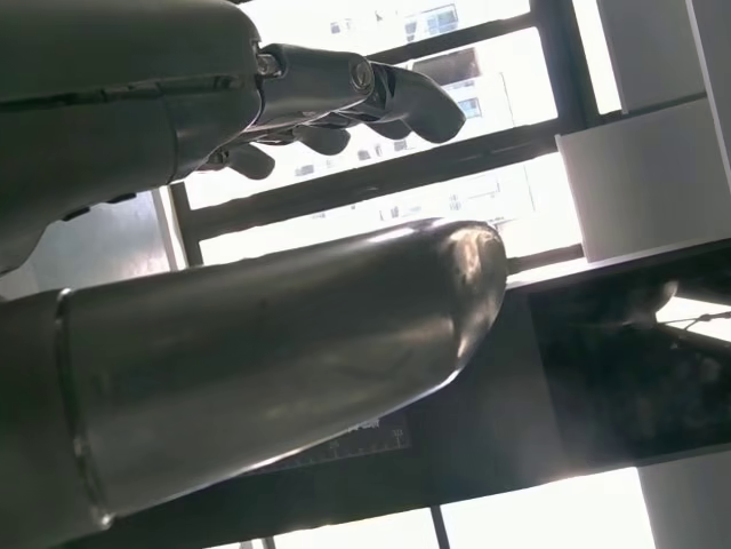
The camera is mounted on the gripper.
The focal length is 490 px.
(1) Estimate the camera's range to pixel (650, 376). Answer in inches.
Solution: roughly 13.5 inches
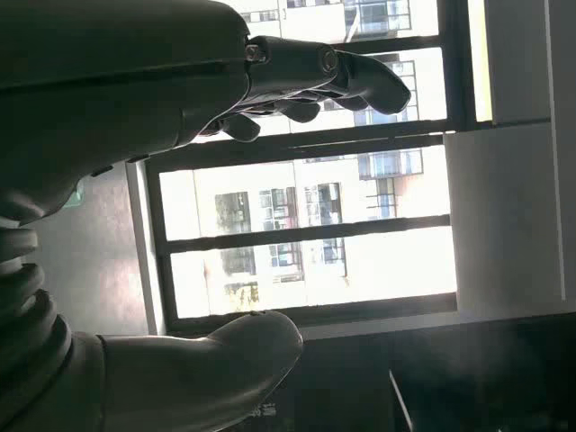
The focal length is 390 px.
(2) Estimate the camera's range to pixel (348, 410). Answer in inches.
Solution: roughly 15.7 inches
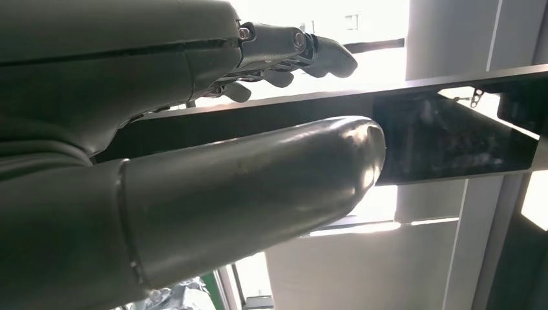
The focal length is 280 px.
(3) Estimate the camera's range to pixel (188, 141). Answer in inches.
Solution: roughly 14.3 inches
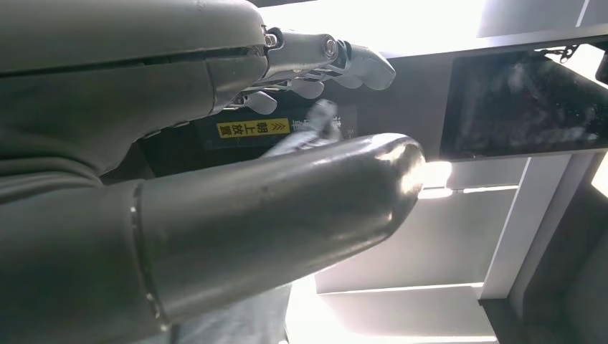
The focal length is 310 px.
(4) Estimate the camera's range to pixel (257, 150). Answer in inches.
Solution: roughly 15.1 inches
